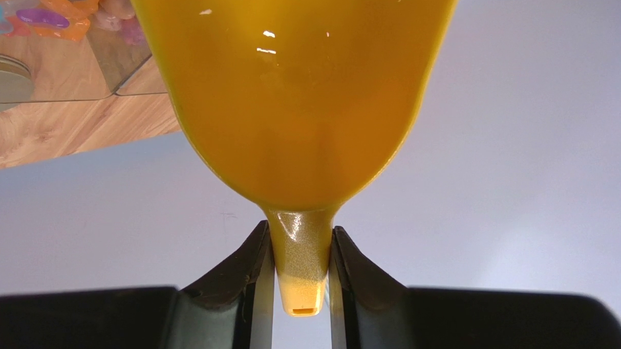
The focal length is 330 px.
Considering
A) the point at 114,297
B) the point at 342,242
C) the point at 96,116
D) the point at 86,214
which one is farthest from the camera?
the point at 86,214

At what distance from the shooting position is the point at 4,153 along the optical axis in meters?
0.39

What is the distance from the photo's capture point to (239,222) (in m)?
0.70

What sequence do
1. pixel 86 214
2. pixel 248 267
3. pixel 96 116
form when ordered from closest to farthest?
pixel 248 267
pixel 96 116
pixel 86 214

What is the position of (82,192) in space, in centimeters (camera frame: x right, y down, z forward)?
(-40.2, 3.1, 56.7)

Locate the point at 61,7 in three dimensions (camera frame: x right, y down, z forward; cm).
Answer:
(-14.9, -10.0, 19.3)

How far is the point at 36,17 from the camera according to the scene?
19.5cm

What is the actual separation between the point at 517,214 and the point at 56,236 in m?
0.87

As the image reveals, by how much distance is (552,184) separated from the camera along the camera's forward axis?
2.235 feet

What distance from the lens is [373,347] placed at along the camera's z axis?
60 millimetres

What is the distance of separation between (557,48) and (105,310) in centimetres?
87.2

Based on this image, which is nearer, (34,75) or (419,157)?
(34,75)

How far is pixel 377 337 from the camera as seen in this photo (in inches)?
2.26

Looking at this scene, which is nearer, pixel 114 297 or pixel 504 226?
pixel 114 297

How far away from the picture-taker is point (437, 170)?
2.219 feet

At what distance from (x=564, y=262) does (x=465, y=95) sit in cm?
40.4

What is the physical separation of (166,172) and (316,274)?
0.60 metres

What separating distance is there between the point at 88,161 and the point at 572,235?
3.123ft

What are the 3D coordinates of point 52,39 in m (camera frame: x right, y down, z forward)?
(-0.181, -0.095, 0.226)

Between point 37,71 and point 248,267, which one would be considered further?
point 37,71

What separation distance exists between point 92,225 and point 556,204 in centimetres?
90.1

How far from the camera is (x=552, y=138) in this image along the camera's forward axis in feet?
2.23

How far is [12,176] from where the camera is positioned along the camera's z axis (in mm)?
506
